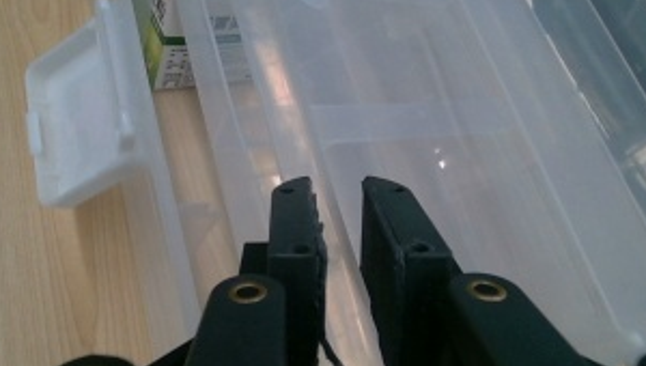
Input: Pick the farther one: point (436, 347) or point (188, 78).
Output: point (188, 78)
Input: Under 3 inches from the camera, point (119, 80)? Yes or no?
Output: no
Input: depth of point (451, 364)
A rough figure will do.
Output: around 3 inches
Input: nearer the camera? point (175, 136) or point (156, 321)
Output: point (156, 321)
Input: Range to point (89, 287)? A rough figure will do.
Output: around 9 inches
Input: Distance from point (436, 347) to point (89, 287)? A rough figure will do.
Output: around 8 inches
